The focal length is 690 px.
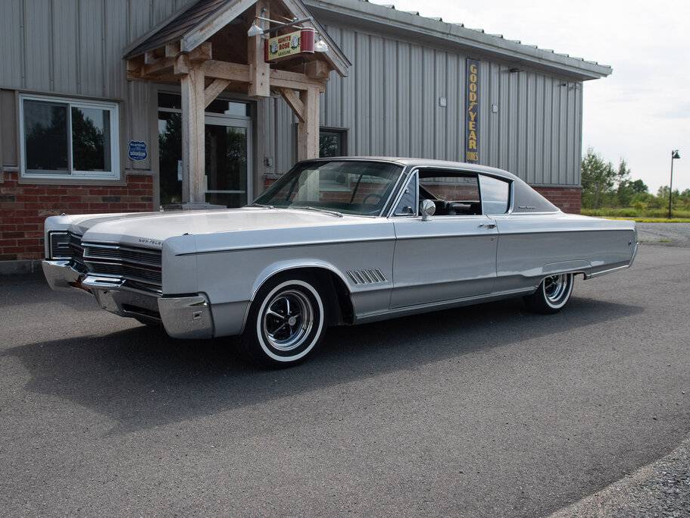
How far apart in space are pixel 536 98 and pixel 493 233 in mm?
11849

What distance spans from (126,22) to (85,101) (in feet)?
4.30

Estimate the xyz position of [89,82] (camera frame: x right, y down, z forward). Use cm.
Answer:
(-355, -245, 966)

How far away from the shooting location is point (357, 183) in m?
5.63

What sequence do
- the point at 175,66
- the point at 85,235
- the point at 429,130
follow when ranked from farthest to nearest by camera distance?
the point at 429,130 > the point at 175,66 > the point at 85,235

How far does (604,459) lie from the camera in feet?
10.7

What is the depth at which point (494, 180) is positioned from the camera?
6414 mm

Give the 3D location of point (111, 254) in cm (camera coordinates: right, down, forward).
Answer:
(-151, -3, 451)

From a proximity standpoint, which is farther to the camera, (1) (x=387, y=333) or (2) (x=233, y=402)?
(1) (x=387, y=333)

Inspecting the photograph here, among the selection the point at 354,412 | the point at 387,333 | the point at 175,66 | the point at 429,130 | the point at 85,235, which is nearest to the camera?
the point at 354,412

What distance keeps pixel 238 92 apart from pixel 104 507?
9353 millimetres

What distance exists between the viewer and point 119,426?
11.7 ft

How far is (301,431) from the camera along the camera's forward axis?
3.57 metres

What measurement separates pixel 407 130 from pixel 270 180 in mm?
3505

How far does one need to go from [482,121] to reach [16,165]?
9898 millimetres

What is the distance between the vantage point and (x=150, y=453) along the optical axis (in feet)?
10.6

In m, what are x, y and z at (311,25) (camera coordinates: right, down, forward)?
(-0.47, -3.29, 9.78)

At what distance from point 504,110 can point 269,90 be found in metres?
8.01

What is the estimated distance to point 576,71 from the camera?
17.2 meters

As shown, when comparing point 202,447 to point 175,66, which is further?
point 175,66

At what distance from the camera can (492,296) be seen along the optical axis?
19.9 feet

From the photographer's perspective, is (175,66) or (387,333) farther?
(175,66)

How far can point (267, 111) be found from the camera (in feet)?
38.4
